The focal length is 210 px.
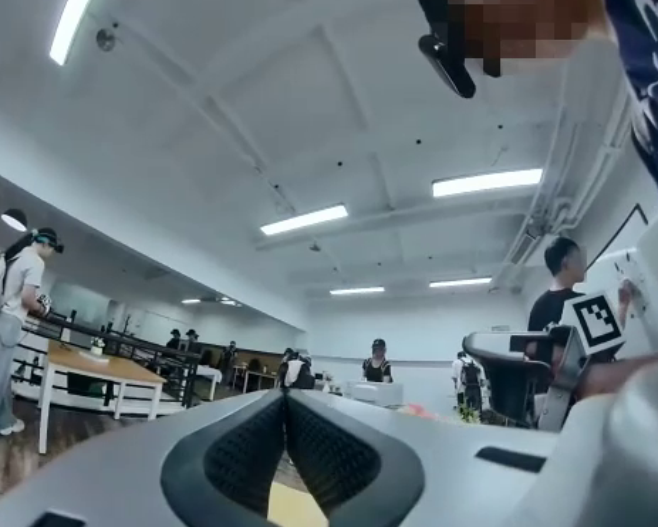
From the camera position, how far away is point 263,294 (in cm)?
477.3

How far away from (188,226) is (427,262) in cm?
490.4

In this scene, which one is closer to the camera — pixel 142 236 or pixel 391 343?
pixel 142 236

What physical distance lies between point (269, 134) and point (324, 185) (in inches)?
45.31

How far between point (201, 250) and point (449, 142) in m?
4.138

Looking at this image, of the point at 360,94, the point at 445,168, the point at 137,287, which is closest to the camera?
the point at 360,94

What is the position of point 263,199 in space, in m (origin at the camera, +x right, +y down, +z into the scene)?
(-1.130, -1.166, 3.662)

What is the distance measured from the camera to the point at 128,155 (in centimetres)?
214.7

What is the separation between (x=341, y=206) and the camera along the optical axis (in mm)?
2523

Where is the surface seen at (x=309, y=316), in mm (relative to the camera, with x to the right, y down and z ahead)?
(-573, 1586, 6341)

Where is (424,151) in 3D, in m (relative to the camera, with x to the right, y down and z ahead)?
(1.332, -1.526, 2.791)

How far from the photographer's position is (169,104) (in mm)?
1989

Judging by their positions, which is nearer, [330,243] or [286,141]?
[286,141]

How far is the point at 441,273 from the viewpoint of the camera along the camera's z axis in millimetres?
4915

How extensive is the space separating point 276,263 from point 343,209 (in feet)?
10.828

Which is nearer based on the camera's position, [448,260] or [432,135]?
[432,135]

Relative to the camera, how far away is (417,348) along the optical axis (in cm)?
508.1

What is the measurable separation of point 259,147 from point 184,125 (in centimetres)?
111.7

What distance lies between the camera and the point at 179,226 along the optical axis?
2.964 m

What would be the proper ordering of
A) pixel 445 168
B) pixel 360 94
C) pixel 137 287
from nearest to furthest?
pixel 360 94 < pixel 445 168 < pixel 137 287

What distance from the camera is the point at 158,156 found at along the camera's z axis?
260.7 cm

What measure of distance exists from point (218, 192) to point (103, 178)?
6.264 ft

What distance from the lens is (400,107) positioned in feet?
7.626
